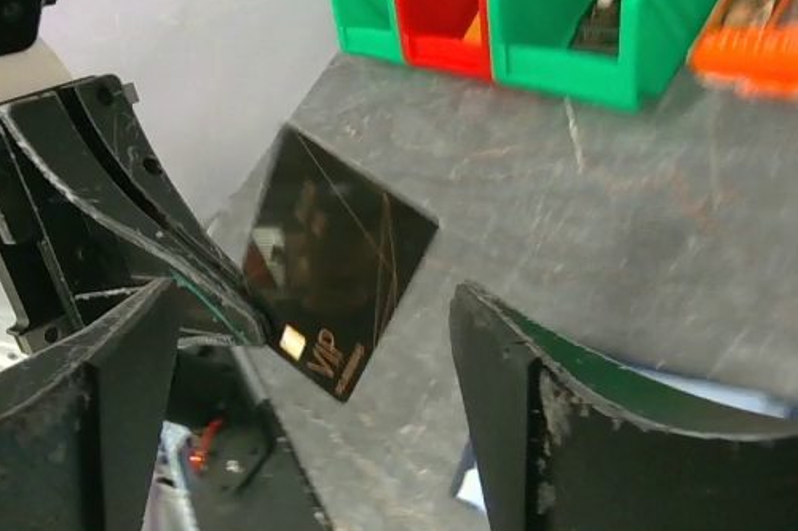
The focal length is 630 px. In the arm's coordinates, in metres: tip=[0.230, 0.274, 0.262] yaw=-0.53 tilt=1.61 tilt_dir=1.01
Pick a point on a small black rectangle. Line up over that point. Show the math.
Small black rectangle: pixel (335, 249)
Where the gripper would land: (660, 519)
Gap right in the picture ≈ -0.011 m
Gap up in the picture ≈ 0.034 m
Picture right, in the arm's axes = (cos(yaw), sin(yaw)) = (cos(-0.53), sin(-0.53)) = (0.863, -0.506)
Picture up, in the arm's axes = (-sin(yaw), cos(yaw)) = (0.506, 0.863)
Move = gap right · picture right + gap up · picture up = -0.011 · (0.863, -0.506) + 0.034 · (0.506, 0.863) = (0.008, 0.035) m
New position = tip + move = (0.230, 0.274) + (0.008, 0.035) = (0.238, 0.309) m
Length of the move = √(0.008² + 0.035²) = 0.036 m
Lined up already (within 0.02 m)? 0.036 ≥ 0.02, so no
